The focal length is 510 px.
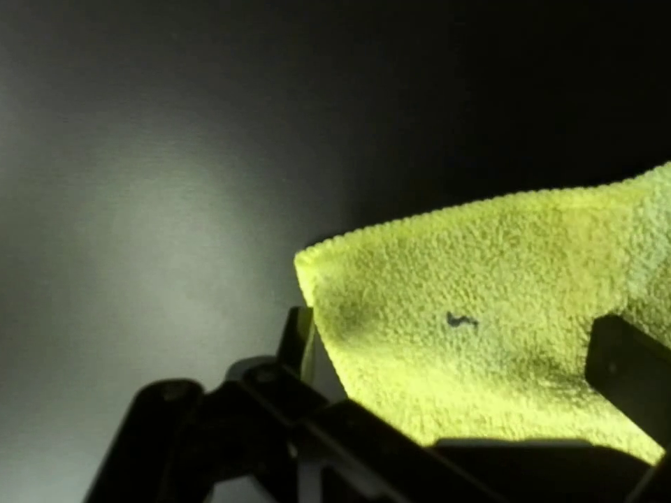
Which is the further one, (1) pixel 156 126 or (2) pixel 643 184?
(1) pixel 156 126

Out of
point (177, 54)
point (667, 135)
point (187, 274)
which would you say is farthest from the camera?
point (187, 274)

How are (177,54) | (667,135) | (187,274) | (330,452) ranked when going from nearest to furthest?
(330,452) → (667,135) → (177,54) → (187,274)

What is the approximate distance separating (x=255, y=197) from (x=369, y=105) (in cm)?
4.6

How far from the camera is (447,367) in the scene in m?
0.158

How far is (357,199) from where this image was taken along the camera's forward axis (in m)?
0.157

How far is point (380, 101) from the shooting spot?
0.483 feet

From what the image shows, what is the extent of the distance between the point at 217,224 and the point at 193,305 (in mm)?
32

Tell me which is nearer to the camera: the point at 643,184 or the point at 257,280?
the point at 643,184

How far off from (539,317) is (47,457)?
20.3 cm

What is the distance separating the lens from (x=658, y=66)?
0.130m

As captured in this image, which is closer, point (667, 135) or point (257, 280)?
point (667, 135)

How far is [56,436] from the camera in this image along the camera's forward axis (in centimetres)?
21.2

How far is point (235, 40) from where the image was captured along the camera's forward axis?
15.1cm

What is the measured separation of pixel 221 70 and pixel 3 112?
0.077 m

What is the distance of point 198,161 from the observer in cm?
16.4

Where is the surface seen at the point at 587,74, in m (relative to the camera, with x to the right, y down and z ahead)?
(0.067, -0.047, 0.134)

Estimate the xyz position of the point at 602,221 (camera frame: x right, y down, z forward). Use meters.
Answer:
(0.074, -0.008, 0.140)

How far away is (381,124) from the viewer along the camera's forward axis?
149 millimetres

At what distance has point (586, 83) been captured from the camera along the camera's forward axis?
134 millimetres

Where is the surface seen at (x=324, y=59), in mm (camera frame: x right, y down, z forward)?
(-3, -55, 148)

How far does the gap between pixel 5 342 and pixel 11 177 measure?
0.219ft

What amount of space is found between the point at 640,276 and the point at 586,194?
0.092ft
